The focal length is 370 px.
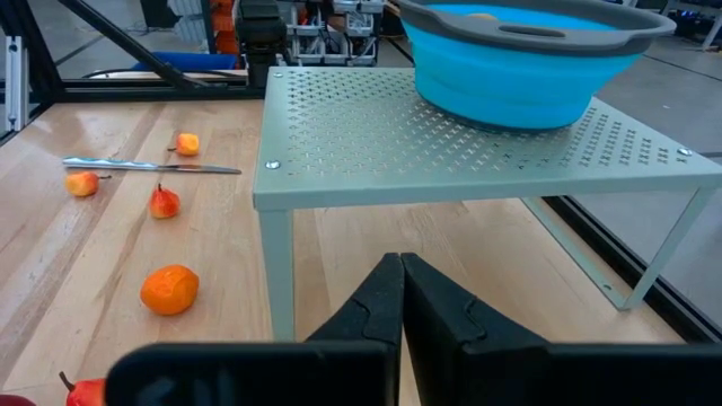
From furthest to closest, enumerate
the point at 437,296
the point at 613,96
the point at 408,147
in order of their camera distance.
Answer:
1. the point at 613,96
2. the point at 408,147
3. the point at 437,296

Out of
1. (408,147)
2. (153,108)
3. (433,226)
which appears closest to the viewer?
(408,147)

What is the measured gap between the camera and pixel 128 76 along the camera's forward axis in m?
0.714

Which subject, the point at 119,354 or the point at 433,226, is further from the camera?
the point at 433,226

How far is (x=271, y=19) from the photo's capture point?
0.635 m

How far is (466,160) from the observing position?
23.8 cm

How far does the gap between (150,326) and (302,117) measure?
0.210 meters

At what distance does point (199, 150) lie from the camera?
53.1 centimetres

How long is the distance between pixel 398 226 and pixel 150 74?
61.8 centimetres

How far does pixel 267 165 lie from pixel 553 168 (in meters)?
0.183

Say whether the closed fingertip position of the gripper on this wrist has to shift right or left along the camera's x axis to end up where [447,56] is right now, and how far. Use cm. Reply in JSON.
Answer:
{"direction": "right", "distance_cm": 4.6}

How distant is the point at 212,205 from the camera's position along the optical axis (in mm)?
429

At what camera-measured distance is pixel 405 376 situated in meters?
0.276

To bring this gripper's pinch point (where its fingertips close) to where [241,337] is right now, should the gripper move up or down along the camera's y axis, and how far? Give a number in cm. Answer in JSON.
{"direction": "down", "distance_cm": 8.8}

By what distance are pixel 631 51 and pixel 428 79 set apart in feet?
0.419

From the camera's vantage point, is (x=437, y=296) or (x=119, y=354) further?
(x=119, y=354)

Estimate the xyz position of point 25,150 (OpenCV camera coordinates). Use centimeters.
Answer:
(-47.1, -7.7, 50.5)

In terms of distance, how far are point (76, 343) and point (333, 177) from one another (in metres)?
0.249

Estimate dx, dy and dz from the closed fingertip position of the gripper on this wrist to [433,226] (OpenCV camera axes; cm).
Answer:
(7.3, 0.6, 31.4)

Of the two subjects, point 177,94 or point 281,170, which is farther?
point 177,94

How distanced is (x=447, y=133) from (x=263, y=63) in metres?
0.524

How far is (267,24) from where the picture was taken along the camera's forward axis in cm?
63.3

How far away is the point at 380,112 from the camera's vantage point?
0.959ft

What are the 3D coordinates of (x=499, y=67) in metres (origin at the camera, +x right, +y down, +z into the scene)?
(0.082, -0.083, 0.217)

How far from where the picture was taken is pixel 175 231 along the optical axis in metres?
0.389

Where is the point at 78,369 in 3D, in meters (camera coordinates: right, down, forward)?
(-0.208, 0.120, 0.264)

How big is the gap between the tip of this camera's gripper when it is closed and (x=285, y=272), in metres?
0.141
